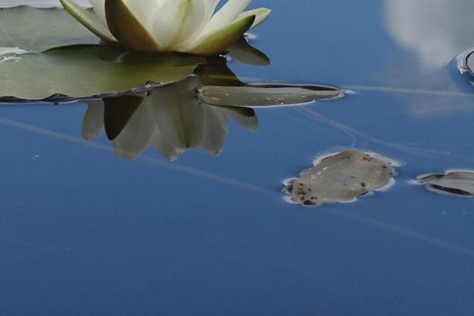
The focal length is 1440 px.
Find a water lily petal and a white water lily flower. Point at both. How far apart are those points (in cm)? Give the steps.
Water lily petal: at (220, 37), depth ≈ 77.1 cm
White water lily flower: at (164, 0), depth ≈ 75.7 cm
Difference across the image ≈ 3.6 cm
Depth difference = 77.1 - 75.7 = 1.4 cm
Total distance = √(difference across the image² + depth difference²) = √(3.6² + 1.4²) = 3.9 cm
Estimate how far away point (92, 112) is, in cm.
71.5
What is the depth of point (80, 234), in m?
0.604
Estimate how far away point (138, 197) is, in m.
0.634
